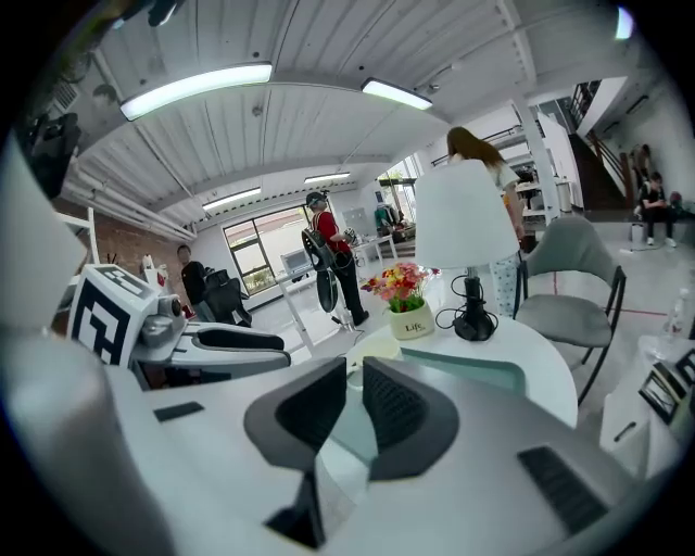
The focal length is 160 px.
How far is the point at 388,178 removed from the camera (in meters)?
4.666

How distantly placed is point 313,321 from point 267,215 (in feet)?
11.432

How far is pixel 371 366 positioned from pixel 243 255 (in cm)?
499.8

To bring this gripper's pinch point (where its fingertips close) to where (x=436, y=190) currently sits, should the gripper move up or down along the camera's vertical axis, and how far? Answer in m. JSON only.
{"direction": "up", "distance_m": 0.194}

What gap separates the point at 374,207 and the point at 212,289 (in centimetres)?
498.7

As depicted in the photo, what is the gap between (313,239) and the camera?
4.812ft

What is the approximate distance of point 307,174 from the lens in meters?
3.468

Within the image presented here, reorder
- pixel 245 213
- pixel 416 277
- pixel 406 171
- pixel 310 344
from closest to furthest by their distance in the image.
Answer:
pixel 416 277 < pixel 310 344 < pixel 245 213 < pixel 406 171

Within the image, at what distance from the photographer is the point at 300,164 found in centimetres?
282.6

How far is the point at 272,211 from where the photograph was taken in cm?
418.2

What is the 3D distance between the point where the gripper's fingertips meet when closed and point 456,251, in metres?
0.229

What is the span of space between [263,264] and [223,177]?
2.523 metres

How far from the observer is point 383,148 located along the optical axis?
326.2 cm

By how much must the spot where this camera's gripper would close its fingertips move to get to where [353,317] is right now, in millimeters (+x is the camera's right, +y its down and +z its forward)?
(22, 441, 1734)

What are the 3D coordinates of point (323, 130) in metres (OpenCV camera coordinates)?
(-0.483, -2.391, 2.175)

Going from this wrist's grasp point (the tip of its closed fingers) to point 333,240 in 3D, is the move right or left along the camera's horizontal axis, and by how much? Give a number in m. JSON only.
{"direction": "left", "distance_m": 0.164}

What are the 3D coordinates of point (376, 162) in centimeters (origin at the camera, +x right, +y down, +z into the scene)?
(60.4, -282.1, 360.7)

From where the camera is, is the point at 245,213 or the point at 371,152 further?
the point at 245,213

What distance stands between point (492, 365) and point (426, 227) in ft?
0.934

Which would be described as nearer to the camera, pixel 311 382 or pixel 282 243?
pixel 311 382

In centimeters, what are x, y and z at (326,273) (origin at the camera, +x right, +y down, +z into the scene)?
(-25.3, -1.6, 158.8)

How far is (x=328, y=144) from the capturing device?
265.3cm

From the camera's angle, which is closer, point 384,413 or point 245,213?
point 384,413

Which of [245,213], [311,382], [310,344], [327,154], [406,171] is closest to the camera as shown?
[311,382]

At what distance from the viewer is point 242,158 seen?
2.061 m

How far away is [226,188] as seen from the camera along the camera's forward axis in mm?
2607

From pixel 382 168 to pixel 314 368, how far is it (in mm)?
5121
